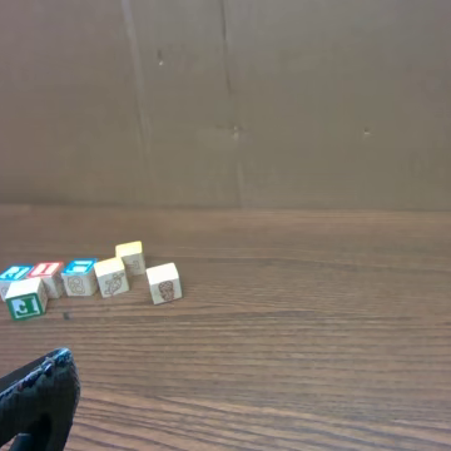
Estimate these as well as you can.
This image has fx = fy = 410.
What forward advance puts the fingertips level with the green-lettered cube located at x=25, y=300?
27.2 cm

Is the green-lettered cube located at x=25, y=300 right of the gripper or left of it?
left

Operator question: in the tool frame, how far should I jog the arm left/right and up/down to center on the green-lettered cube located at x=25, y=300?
25.4 cm to the left, 17.2 cm down

